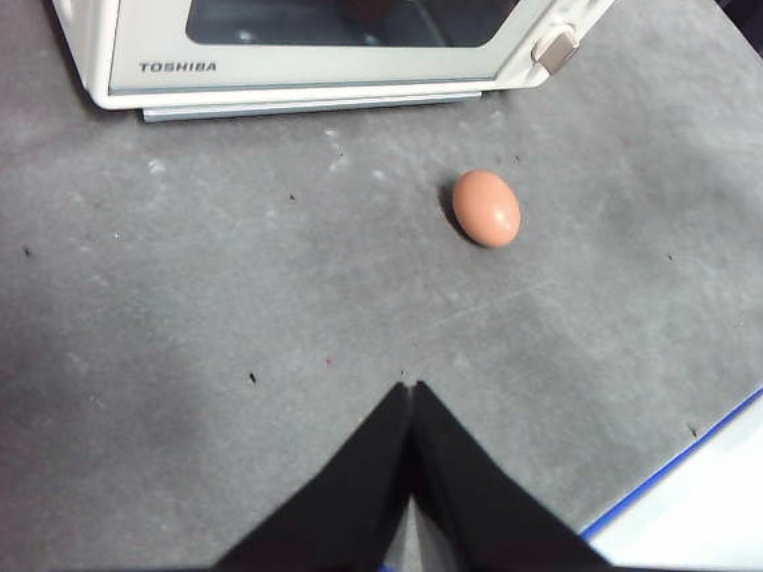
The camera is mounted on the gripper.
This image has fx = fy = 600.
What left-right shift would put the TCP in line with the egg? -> Right by 5.4 centimetres
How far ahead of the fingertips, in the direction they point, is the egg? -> 30.8 centimetres
